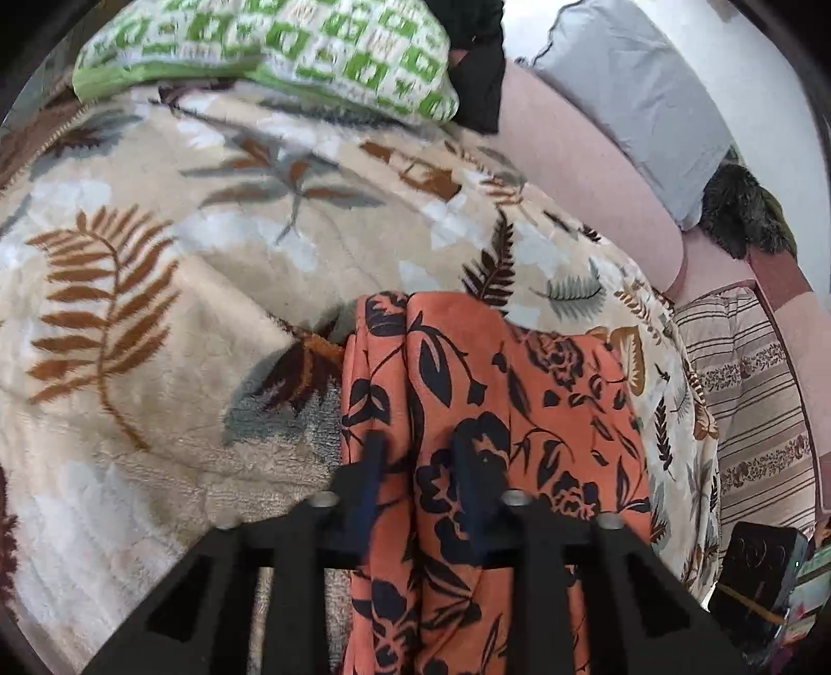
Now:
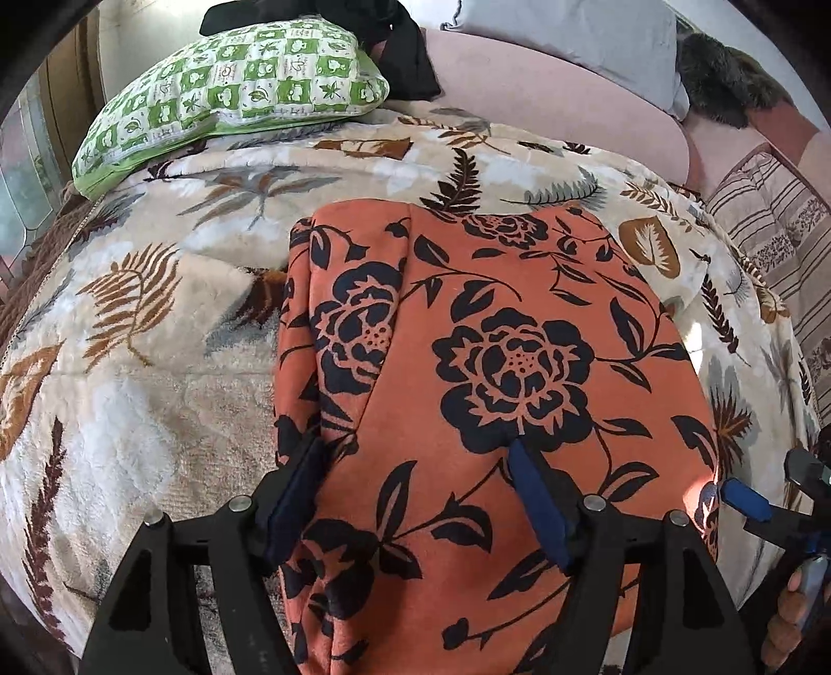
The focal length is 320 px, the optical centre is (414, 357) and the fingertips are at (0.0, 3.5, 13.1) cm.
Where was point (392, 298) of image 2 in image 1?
[506, 468]
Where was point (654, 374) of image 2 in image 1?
[628, 523]
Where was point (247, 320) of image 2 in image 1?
[278, 399]
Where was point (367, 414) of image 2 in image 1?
[480, 584]
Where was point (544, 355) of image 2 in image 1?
[579, 514]
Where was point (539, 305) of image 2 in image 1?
[583, 467]
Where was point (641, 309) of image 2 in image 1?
[633, 465]
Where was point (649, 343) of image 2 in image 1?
[630, 497]
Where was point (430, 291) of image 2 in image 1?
[525, 456]
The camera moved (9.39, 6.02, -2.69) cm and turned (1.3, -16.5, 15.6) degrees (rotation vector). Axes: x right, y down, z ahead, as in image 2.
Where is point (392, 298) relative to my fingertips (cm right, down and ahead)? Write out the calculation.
Match in image 1: (506, 468)
Lens distortion: small
Without the rotation = (506, 468) rotated by (-1.3, 16.5, -15.6) degrees = (653, 447)
Disparity in x = 653 - 392 = 261 px
Pixels from centre = 653 - 414 = 239 px
Depth = (focal length * move right - pixels from centre * move ahead) / disparity = (320 * 9.39 - 239 * (-2.69)) / 261 = (3004.8 - (-642.91)) / 261 = 3647.71 / 261 = 14.0 cm
Right of the camera = (x - centre x) * depth / focal length = (392 - 414) * 14.0 / 320 = -1.0 cm
Down from the camera = (y - centre y) * depth / focal length = (298 - 357) * 14.0 / 320 = -2.6 cm
From the fingertips = (right, down, depth) - fingertips = (-1.0, -2.6, 14.0) - (0.0, 3.5, 13.1) = (-1.0, -6.1, 0.9) cm
Is that point where the fingertips would close? no
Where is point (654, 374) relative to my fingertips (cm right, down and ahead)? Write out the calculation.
Match in image 1: (628, 523)
Lens distortion: too large to triangulate
Estimated depth ~ 13.6 cm
Right of the camera ~ 12.9 cm
Down from the camera ~ 0.9 cm
From the fingertips = (right, down, depth) - fingertips = (12.9, 0.9, 13.6) - (0.0, 3.5, 13.1) = (12.9, -2.6, 0.5) cm
Is that point where the fingertips would close? no
